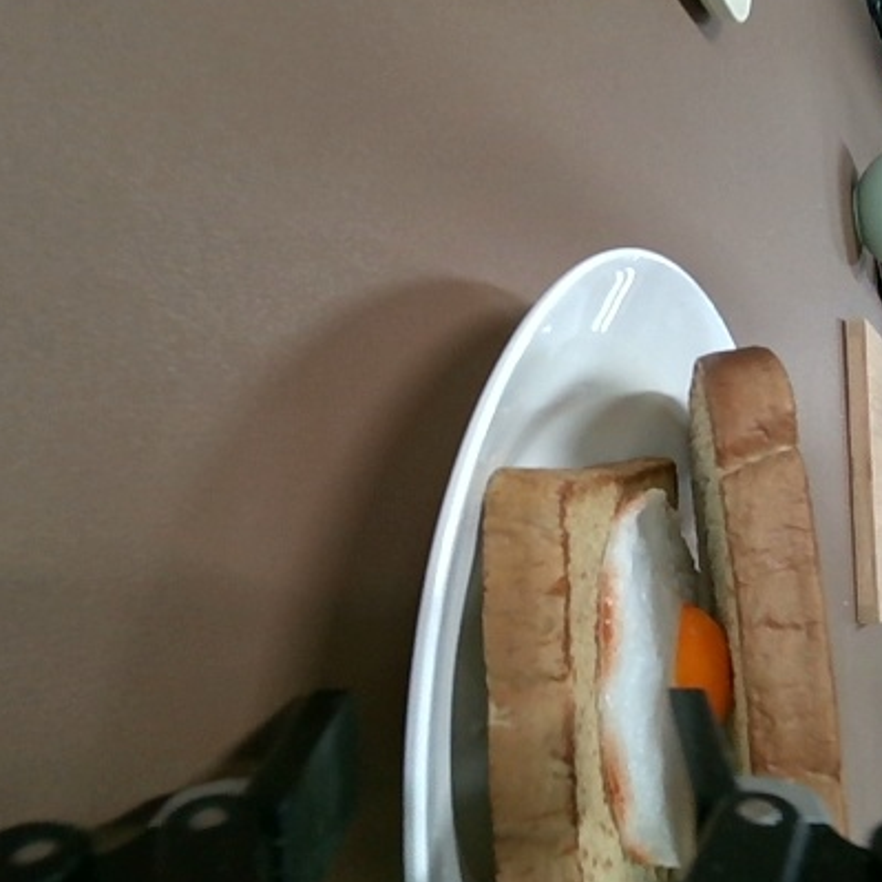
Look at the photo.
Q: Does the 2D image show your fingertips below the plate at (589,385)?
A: Yes.
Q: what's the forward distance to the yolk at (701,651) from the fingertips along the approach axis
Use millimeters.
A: 44 mm.
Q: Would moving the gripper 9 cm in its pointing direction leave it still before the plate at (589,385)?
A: No.
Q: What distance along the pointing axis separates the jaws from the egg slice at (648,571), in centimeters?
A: 4.4 cm.
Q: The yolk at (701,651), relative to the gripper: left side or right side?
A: Right.
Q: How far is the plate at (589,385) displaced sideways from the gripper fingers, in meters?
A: 0.017 m right.
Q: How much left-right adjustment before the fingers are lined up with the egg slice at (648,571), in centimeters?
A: 3.1 cm right.
